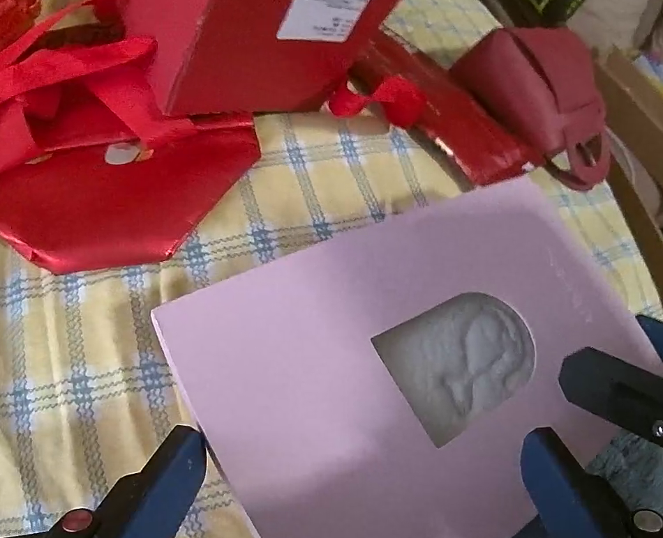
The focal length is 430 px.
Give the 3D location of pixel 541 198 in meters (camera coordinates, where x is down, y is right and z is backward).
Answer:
(-0.033, 0.094, -0.177)

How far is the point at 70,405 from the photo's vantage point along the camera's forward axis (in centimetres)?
13.4

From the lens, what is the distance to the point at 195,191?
182 mm

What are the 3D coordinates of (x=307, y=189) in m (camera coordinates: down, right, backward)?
(-0.038, -0.012, -0.207)

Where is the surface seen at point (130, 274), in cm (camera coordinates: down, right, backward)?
(0.1, -8.3, -16.4)

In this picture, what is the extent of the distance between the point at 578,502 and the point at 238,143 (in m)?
0.196

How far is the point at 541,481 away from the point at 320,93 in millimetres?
205

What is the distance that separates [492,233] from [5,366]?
0.200 m

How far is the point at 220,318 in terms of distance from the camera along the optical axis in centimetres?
12.1

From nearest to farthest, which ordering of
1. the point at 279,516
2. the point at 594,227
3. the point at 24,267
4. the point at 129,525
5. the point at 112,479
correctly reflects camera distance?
the point at 129,525 → the point at 279,516 → the point at 112,479 → the point at 24,267 → the point at 594,227

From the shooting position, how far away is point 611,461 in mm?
170

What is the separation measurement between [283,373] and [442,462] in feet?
0.173

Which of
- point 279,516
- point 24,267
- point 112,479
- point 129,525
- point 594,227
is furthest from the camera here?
point 594,227

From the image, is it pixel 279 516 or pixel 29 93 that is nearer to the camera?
pixel 279 516

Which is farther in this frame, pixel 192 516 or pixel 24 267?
pixel 24 267

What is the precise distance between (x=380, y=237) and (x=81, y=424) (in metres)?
0.128

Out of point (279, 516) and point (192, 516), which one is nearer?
point (279, 516)

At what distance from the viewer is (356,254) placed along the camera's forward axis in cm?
14.0

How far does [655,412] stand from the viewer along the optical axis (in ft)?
0.279

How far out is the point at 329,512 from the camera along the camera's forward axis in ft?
0.328

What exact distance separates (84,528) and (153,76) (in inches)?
7.22

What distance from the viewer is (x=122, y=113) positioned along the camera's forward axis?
177 millimetres

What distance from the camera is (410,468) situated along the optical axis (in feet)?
0.361
